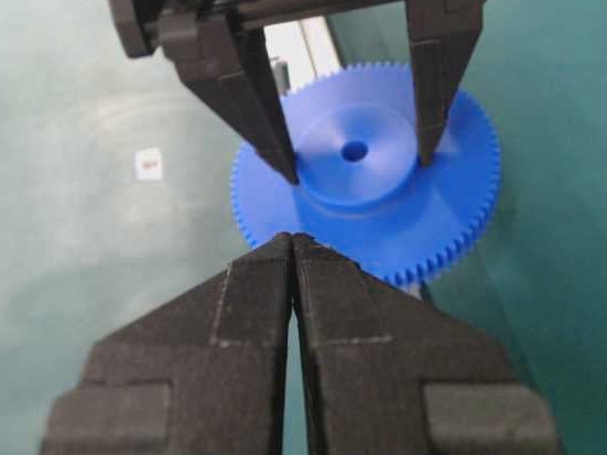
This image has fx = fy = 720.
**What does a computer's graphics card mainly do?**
It produces the images that are shown on the screen.

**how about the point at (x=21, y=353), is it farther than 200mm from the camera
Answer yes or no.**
yes

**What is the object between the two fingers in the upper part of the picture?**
A gear

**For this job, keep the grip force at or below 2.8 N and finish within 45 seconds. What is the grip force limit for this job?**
2.8 N

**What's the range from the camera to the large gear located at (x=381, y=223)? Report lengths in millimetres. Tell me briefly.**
Depth: 274mm.

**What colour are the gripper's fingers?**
Dark grey or black

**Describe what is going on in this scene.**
A dark gripper has its two fingers around the raised hub of a blue plastic gear with a hole in its middle. Beneath it is a dull green surface, with a small white square to the left and a pale bar partly hidden behind the gripper at the top.

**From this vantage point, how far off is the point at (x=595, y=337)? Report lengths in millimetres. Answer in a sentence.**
The camera is 358mm from the point at (x=595, y=337).

